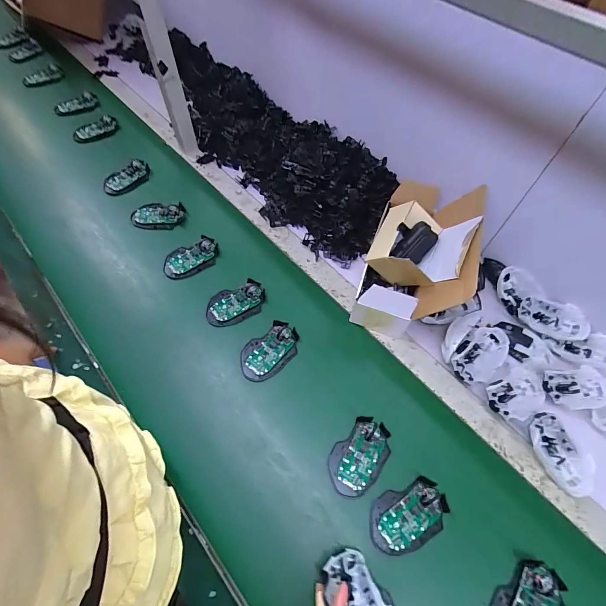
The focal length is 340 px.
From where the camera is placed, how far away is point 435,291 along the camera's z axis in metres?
0.55

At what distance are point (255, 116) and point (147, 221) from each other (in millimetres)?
376

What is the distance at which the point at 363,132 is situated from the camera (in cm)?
84.6

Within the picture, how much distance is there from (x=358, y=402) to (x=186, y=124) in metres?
0.73

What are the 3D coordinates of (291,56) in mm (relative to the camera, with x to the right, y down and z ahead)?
(-23, -523, 722)

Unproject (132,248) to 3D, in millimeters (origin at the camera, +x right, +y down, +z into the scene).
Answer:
(-368, -118, 735)

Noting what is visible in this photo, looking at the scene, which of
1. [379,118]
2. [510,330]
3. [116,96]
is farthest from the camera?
[116,96]

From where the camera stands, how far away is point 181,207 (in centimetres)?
74.0

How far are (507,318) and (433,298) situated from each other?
217 mm

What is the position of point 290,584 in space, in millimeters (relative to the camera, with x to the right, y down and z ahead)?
(-16, 363, 440)

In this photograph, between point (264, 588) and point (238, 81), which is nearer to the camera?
point (264, 588)

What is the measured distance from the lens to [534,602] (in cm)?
42.9

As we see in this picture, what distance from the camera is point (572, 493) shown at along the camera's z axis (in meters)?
0.49

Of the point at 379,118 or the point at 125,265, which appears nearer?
the point at 125,265

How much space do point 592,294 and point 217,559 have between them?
32.08 inches

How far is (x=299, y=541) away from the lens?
18.23 inches

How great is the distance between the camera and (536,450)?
0.52m

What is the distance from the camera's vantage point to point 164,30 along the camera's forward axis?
657mm

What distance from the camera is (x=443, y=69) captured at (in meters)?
0.59

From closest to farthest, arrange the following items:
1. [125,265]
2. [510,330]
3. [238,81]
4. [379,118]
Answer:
[510,330], [125,265], [379,118], [238,81]

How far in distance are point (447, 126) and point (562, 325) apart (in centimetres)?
48.6

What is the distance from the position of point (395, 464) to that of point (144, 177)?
0.80 m

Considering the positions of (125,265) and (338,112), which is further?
(338,112)
